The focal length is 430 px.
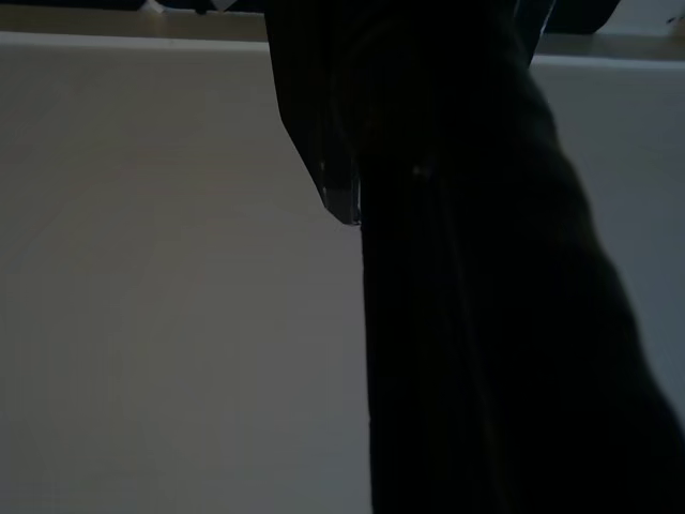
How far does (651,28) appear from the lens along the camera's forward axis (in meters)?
0.833

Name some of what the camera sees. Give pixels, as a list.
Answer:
- handle (482,322)

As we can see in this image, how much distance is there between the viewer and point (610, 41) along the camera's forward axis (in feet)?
2.660
